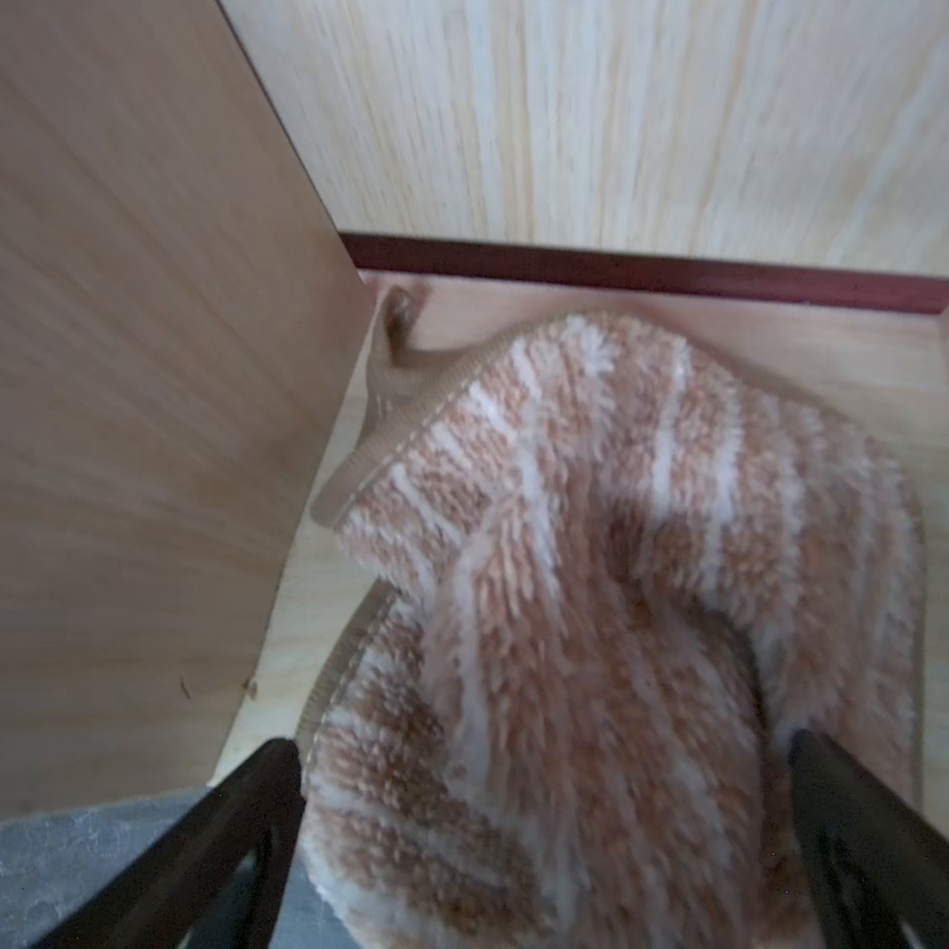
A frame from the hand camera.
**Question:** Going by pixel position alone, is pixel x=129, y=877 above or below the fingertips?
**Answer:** below

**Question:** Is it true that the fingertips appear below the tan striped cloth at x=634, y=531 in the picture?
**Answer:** yes

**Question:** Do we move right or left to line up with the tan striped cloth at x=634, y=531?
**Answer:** right

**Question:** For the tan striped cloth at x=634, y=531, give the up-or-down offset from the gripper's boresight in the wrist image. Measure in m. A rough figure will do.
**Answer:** 0.03 m up

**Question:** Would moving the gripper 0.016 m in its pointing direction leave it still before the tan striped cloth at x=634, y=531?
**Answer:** yes

